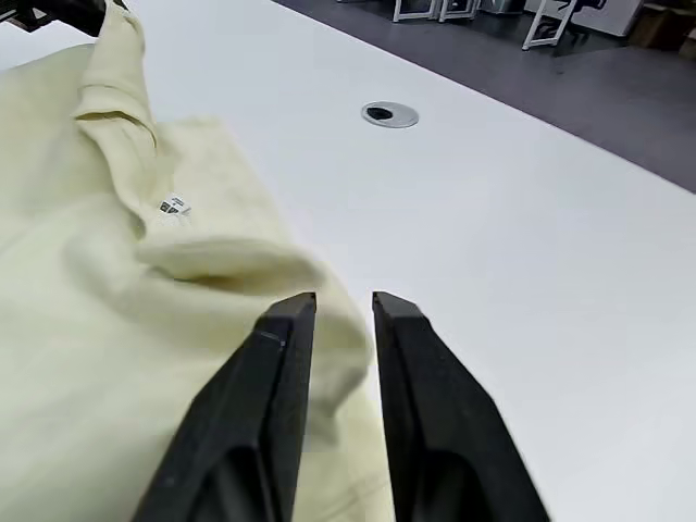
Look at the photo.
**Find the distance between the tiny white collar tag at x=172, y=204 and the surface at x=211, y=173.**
1.8 in.

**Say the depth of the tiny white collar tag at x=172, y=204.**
8.1 in.

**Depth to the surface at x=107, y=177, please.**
8.1 in.

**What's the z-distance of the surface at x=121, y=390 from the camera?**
5.3 in.

